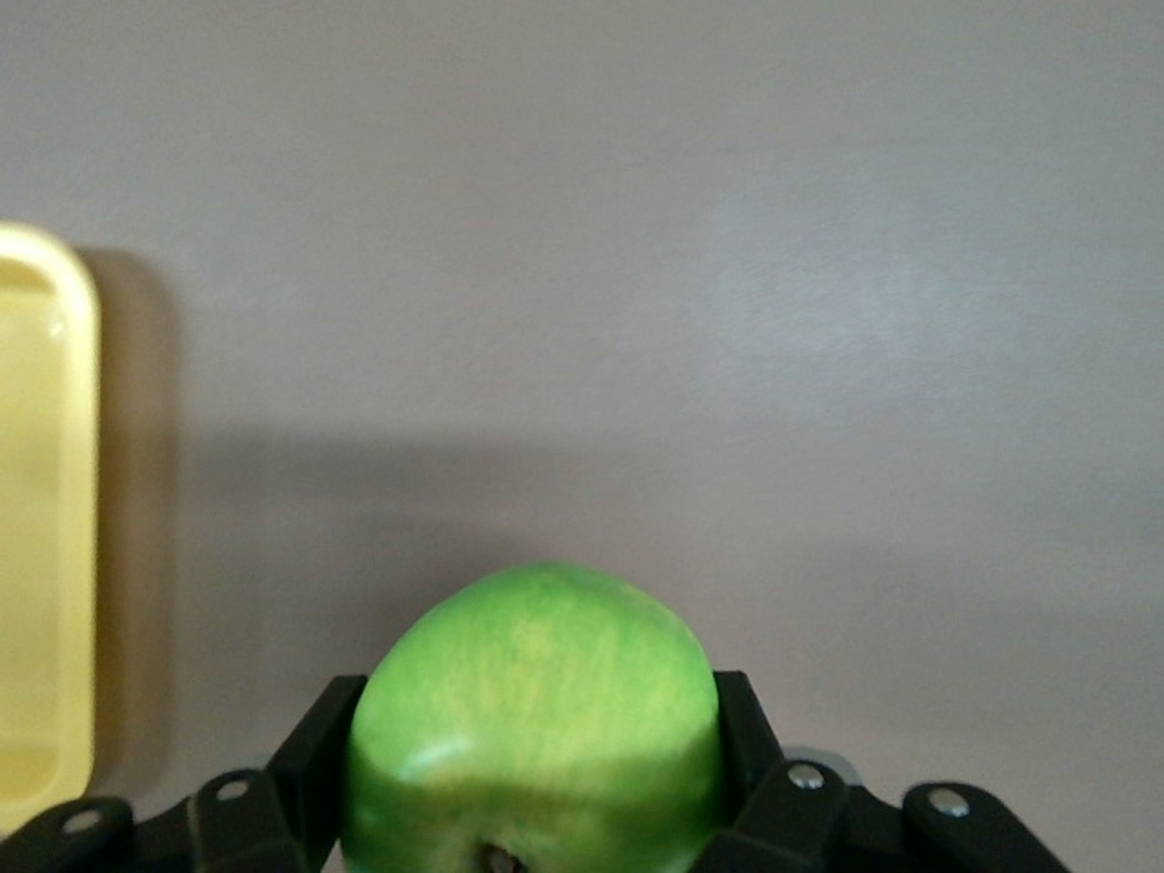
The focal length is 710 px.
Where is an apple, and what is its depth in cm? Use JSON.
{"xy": [535, 732], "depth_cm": 11.2}
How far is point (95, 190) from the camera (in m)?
0.311
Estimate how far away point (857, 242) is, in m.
0.299
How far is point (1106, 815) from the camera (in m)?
0.315
